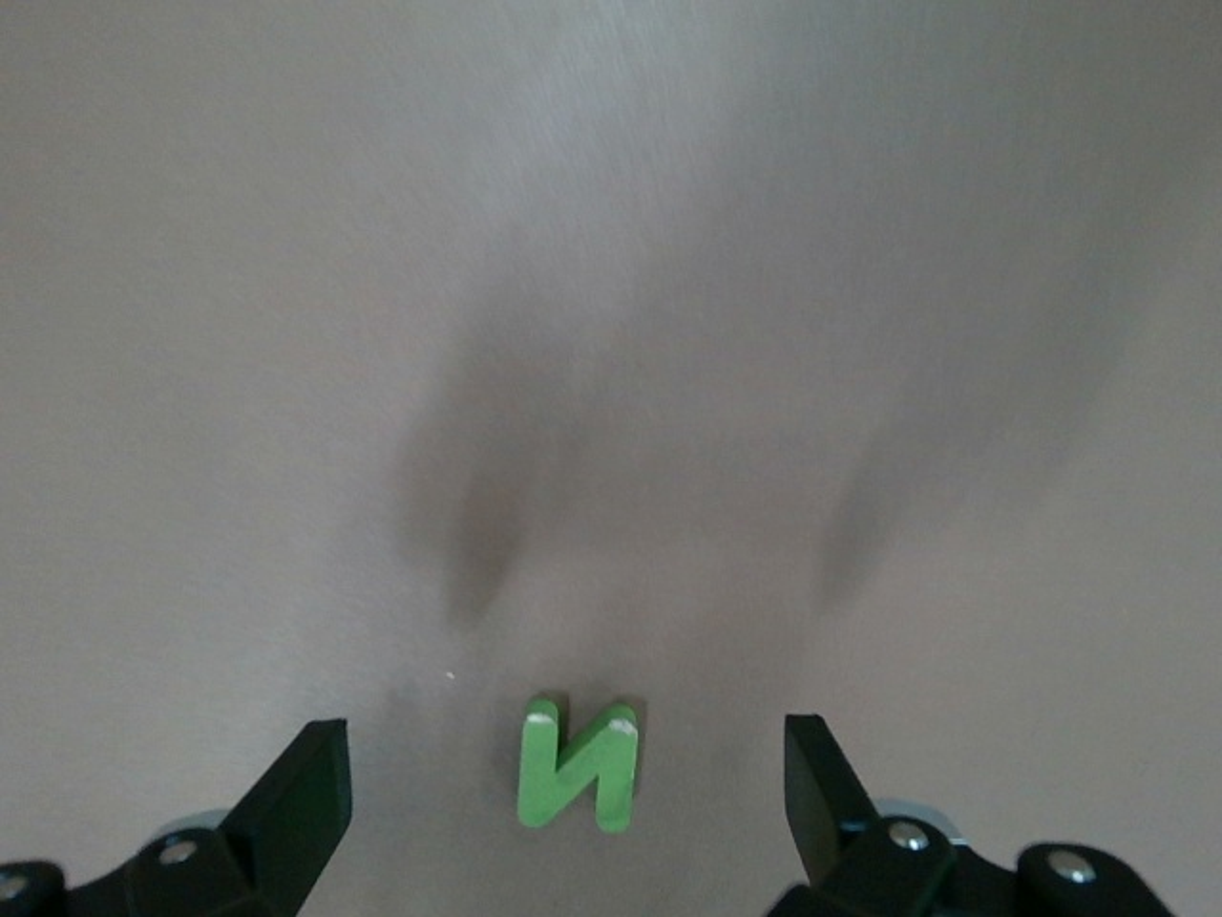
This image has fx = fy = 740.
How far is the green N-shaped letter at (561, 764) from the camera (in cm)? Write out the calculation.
Real size ≈ 3.1 cm
Edges: (519, 762), (637, 768)
Apparent size = √((637 - 519)² + (768 - 762)²) = 118 px
Distance = focal length × real size / apparent size = 740 × 3.1 / 118 = 19.4 cm
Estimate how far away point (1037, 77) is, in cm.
17.3
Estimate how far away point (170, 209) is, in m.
0.174
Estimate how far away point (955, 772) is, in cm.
20.3
